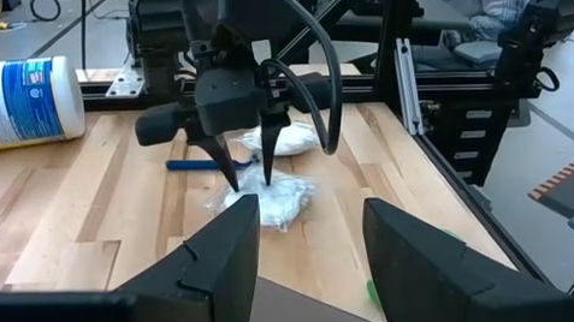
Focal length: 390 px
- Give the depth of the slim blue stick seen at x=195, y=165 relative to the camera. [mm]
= 471
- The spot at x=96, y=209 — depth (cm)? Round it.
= 40
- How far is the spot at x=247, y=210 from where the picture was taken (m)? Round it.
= 0.10
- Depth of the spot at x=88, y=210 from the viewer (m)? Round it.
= 0.40
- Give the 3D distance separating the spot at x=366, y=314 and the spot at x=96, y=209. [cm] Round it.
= 29
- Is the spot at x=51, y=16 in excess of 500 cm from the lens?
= No
